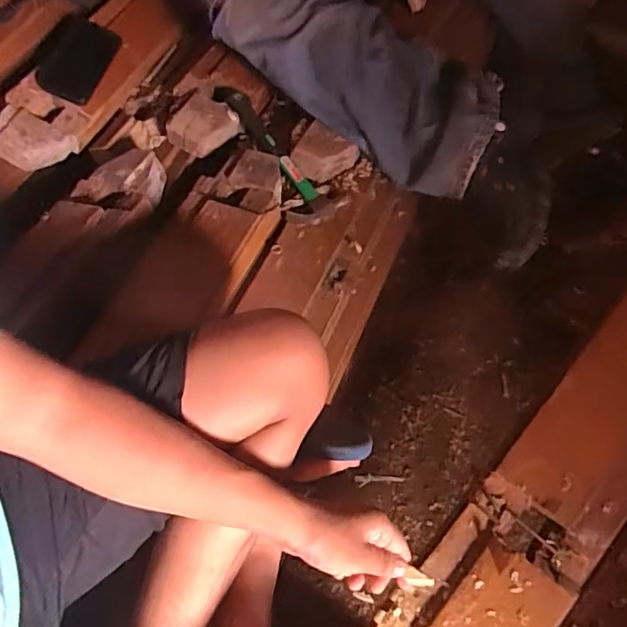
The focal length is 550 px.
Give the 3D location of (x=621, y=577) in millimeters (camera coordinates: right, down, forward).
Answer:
(327, 280, 598)

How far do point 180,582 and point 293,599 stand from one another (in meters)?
0.441

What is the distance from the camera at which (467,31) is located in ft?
4.113

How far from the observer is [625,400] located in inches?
24.93

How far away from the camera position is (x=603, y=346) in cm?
64.2

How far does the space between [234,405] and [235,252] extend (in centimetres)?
31.8

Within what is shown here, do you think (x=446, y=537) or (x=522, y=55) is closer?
(x=446, y=537)

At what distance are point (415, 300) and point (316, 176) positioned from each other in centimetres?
39.4

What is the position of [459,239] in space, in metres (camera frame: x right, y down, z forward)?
(0.318, -0.163, 1.217)

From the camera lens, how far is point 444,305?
1.143 metres

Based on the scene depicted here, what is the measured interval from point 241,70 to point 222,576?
2.590 feet

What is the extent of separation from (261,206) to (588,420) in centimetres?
49.0

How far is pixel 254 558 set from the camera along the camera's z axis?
0.567m

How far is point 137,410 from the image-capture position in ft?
1.378

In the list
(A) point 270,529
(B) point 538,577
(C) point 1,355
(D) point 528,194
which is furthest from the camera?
(D) point 528,194

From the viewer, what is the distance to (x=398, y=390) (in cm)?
105.2

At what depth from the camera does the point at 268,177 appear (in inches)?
32.11

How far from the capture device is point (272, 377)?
1.633ft

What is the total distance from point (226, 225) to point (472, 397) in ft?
1.895

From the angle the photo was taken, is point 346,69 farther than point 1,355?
Yes

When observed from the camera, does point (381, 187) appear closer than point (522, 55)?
Yes

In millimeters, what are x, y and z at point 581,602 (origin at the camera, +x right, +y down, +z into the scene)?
(285, 307, 597)

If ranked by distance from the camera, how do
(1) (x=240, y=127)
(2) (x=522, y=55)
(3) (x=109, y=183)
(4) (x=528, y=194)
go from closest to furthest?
(4) (x=528, y=194) < (3) (x=109, y=183) < (1) (x=240, y=127) < (2) (x=522, y=55)
